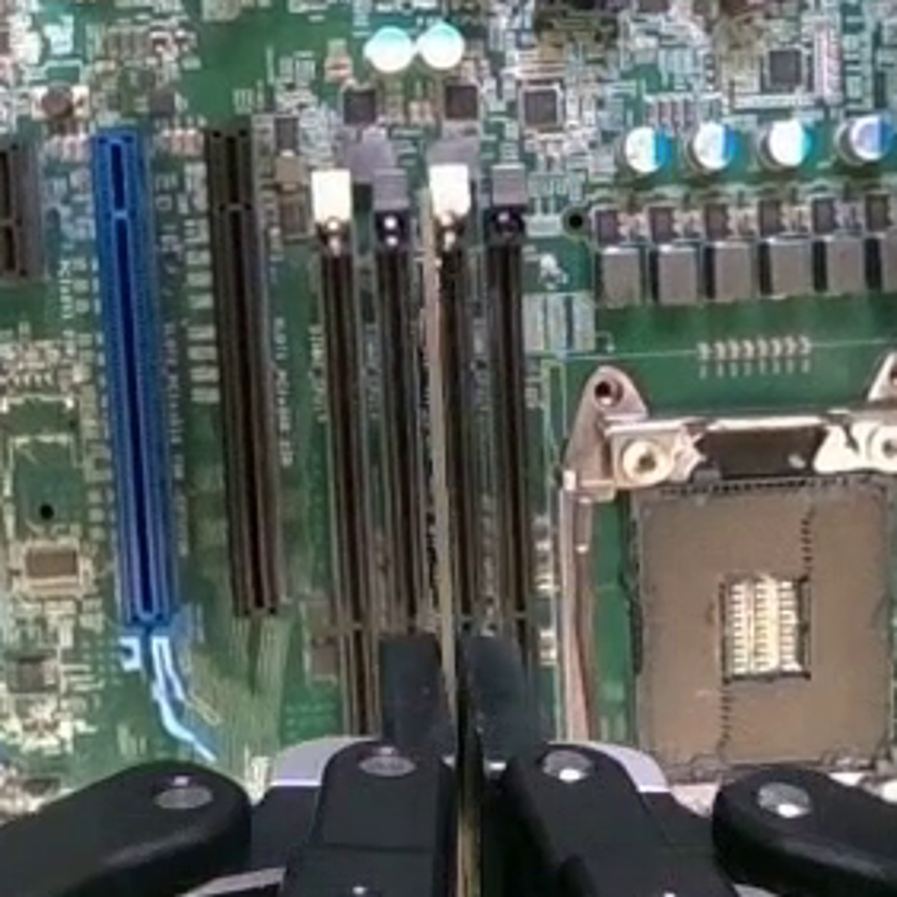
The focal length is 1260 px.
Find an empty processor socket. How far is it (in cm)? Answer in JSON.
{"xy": [768, 612], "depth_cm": 24.1}
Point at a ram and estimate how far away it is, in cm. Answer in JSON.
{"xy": [443, 494], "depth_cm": 23.7}
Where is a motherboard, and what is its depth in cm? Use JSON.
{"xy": [52, 119], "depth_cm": 23.5}
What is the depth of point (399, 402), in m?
0.236
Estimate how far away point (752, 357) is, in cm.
23.8
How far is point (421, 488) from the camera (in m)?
0.237
